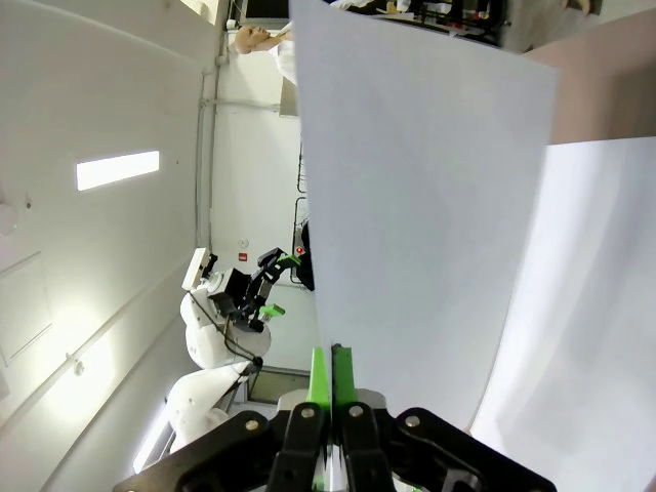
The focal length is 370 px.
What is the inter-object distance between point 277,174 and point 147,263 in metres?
1.926

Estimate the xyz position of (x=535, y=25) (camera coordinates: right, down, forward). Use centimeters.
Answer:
(117.6, -133.2, 158.0)

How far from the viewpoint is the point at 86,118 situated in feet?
6.383

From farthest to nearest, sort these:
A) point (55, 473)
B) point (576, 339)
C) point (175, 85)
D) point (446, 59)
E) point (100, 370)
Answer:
1. point (175, 85)
2. point (100, 370)
3. point (55, 473)
4. point (576, 339)
5. point (446, 59)

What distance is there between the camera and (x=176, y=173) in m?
3.561

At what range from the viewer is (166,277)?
3.544m

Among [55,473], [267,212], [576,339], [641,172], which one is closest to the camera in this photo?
[641,172]

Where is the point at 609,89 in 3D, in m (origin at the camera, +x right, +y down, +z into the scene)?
(0.185, -0.111, 0.176)

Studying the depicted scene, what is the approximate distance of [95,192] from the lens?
7.292 feet

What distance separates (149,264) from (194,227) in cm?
114.5

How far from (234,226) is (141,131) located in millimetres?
2058

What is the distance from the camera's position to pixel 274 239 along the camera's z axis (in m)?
4.631

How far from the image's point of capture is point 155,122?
9.550 feet

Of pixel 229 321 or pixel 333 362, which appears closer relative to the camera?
pixel 333 362

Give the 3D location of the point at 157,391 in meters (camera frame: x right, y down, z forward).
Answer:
(-1.830, 1.410, 3.457)

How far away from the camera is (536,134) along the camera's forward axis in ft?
0.486

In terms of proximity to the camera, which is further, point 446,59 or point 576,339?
point 576,339

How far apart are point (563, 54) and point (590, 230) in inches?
5.94

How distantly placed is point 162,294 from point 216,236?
1391 mm

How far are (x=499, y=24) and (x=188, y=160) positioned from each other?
130.83 inches

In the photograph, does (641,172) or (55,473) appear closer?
(641,172)

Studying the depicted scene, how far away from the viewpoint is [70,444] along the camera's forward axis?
72.90 inches

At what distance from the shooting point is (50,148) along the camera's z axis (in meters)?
1.653
